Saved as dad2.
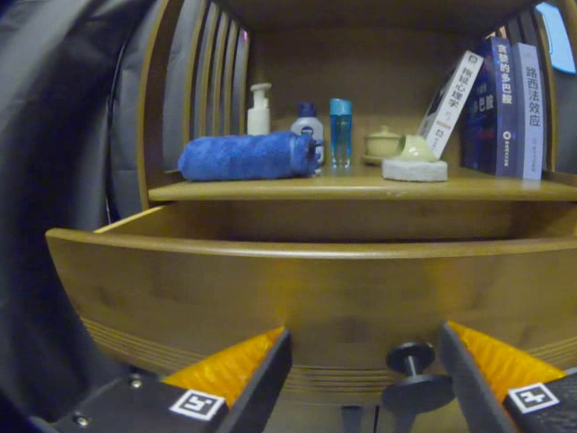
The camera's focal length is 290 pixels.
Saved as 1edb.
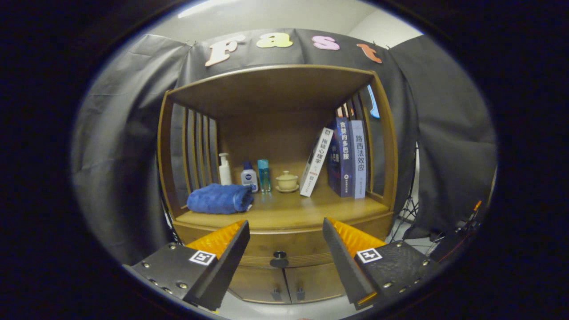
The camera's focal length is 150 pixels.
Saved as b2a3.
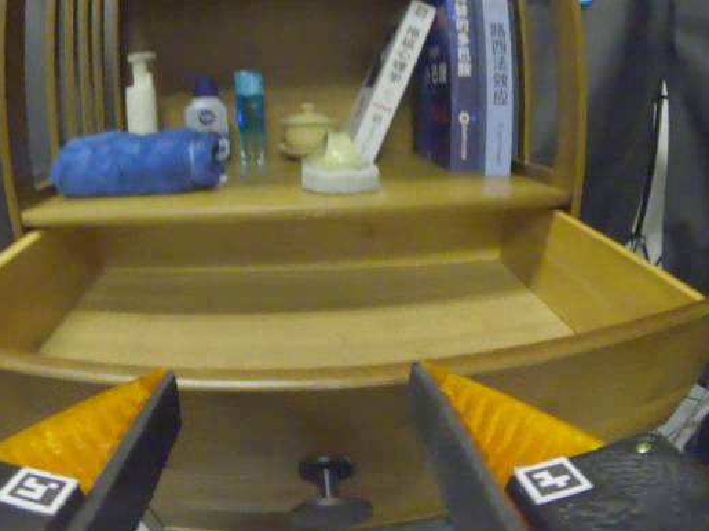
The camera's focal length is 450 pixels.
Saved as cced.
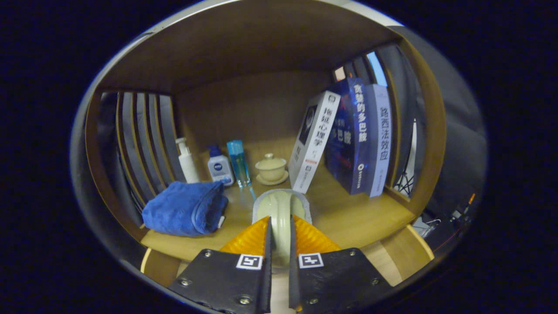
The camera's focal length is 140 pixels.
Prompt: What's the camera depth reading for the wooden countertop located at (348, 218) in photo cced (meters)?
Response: about 0.211 meters

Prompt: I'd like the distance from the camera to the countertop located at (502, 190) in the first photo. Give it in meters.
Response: about 0.241 meters

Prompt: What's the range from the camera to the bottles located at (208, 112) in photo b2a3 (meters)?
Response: about 0.563 meters

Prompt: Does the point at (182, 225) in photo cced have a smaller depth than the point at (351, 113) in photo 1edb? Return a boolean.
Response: true

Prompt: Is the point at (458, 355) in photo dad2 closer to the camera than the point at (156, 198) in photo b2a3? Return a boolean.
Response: true

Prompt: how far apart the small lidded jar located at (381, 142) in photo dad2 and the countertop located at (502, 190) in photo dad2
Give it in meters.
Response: about 0.263 meters

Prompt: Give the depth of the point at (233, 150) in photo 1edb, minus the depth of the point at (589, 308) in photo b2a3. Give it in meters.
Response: 0.235 meters

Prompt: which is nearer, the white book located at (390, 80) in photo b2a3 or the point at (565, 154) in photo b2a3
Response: the point at (565, 154) in photo b2a3

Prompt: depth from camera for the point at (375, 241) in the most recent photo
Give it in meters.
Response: about 0.145 meters

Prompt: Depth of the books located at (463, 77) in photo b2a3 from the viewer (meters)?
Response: about 0.477 meters

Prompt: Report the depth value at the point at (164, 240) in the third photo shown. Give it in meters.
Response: about 0.466 meters

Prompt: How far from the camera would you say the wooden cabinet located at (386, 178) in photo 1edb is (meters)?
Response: about 0.286 meters

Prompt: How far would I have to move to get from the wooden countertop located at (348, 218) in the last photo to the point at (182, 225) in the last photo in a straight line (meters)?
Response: about 0.279 meters

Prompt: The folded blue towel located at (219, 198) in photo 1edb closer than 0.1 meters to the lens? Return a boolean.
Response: false

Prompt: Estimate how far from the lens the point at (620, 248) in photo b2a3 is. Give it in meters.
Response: about 0.331 meters

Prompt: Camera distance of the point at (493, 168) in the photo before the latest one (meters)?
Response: about 0.505 meters

